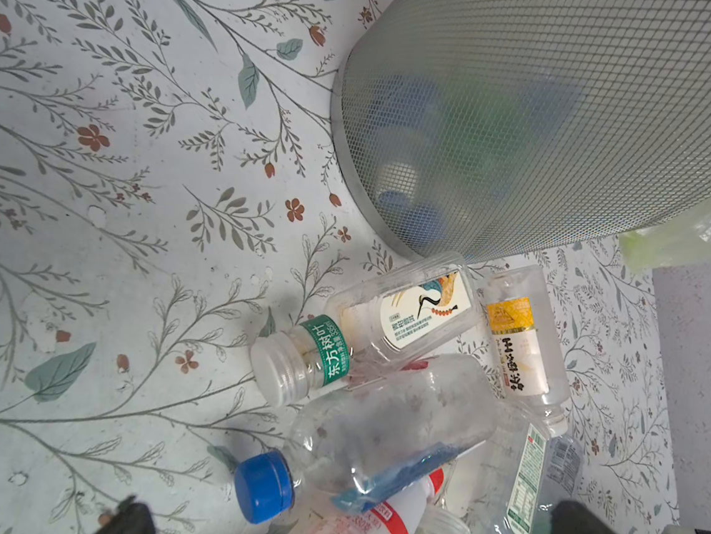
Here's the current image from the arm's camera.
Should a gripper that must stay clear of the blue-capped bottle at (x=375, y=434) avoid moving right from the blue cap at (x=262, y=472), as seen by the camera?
yes

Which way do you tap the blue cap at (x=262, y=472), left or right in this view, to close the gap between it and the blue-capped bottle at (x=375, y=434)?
right

